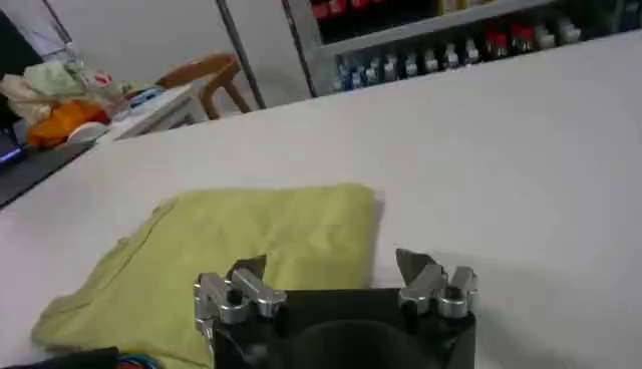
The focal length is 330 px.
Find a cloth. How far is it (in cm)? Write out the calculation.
Location: (306, 226)
Endpoints: (64, 346), (370, 190)
Span in pixels = sqrt((370 - 64)^2 + (346 - 190)^2) = 343 px
Real span ≈ 30.5 cm
Distance = focal length * real span / span in pixels = 330 * 30.5 / 343 = 29.3 cm
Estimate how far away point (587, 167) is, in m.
0.269
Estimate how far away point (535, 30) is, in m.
1.099
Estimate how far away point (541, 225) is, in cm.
23.8
